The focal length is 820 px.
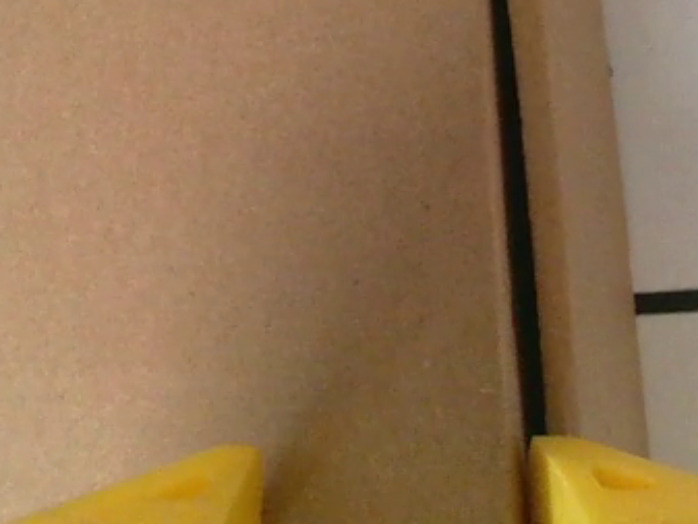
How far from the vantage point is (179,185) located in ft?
0.364

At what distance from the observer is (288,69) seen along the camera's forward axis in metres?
0.103

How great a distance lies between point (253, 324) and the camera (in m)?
0.103

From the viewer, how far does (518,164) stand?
0.092m

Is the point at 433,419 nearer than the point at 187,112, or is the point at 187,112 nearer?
the point at 433,419

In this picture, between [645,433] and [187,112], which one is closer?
[187,112]

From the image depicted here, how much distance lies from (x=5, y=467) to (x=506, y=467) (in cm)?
7.7

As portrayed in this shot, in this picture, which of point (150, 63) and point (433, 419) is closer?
point (433, 419)

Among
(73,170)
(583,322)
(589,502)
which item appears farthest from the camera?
(73,170)

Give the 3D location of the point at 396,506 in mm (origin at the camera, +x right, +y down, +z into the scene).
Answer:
(5, 27, 92)

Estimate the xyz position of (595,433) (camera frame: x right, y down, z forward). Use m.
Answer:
(0.029, 0.020, 0.097)

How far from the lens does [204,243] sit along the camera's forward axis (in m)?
0.108

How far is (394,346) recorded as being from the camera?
3.69 inches

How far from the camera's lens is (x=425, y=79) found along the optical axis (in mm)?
94

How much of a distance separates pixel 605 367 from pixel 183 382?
55mm

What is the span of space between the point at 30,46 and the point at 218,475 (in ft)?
0.258

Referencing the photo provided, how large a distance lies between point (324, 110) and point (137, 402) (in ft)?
0.152

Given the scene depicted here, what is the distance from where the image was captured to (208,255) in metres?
0.108

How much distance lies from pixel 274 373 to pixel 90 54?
0.057 m

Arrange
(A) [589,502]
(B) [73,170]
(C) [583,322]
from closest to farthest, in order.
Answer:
(A) [589,502] → (C) [583,322] → (B) [73,170]

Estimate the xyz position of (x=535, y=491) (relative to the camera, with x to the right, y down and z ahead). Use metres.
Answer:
(0.021, 0.025, 0.092)

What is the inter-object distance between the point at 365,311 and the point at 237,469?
2.3cm

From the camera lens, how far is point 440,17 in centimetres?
9.4
